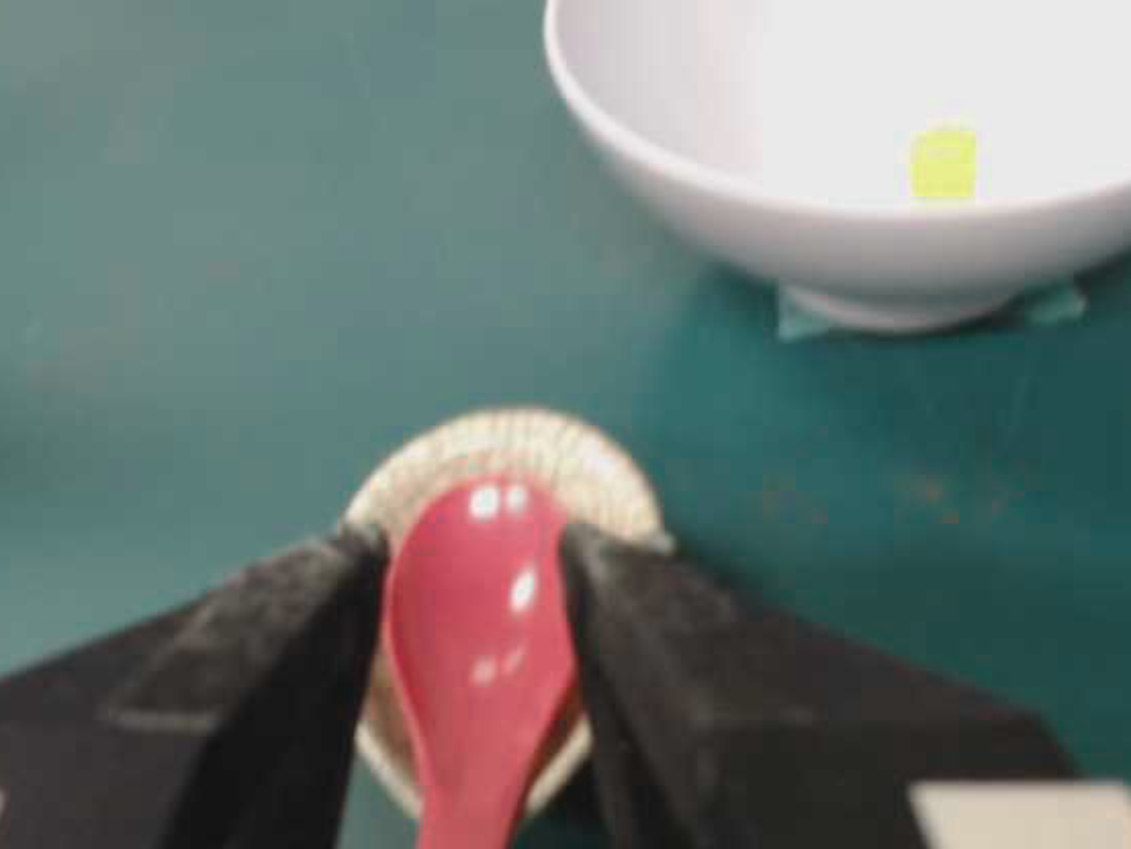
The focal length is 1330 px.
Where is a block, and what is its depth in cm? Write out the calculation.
Pixel: (945, 162)
Opposite edges: (911, 163), (976, 163)
Span in pixels = 976 - 911 = 65 px
True span ~ 1.4 cm
Depth = focal length * true span / span in pixels = 1330 * 1.4 / 65 = 28.6 cm
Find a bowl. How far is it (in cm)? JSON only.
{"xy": [770, 215], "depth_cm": 23.6}
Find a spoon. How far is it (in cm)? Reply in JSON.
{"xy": [481, 633], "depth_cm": 23.5}
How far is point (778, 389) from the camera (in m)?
0.296
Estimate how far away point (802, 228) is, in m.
0.235
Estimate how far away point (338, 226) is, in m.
0.362
